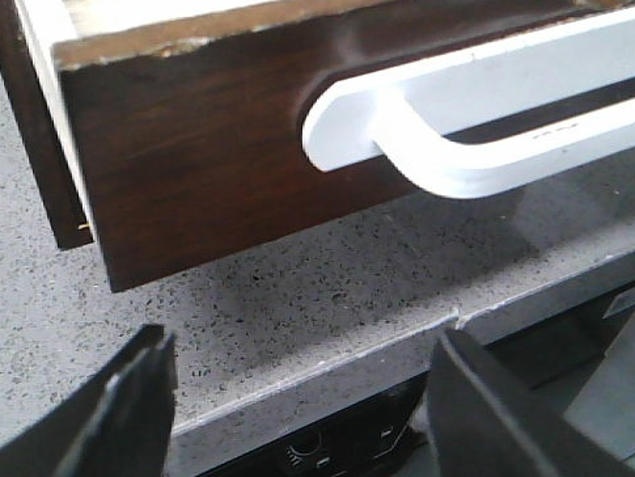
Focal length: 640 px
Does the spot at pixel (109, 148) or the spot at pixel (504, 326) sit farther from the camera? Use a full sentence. Between the spot at pixel (109, 148) and the spot at pixel (504, 326), the more distant from the lens is the spot at pixel (504, 326).
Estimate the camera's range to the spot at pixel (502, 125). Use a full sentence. From the lens, the spot at pixel (502, 125) is about 201 millimeters away.
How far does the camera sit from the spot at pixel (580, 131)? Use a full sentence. The camera sees the spot at pixel (580, 131) at a depth of 172 millimeters.
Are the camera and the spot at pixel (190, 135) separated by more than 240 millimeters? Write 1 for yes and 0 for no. 0
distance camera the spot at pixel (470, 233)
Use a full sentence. The picture puts the spot at pixel (470, 233) at a depth of 358 millimeters.
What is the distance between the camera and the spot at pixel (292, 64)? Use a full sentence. From the lens, the spot at pixel (292, 64) is about 151 millimeters away.
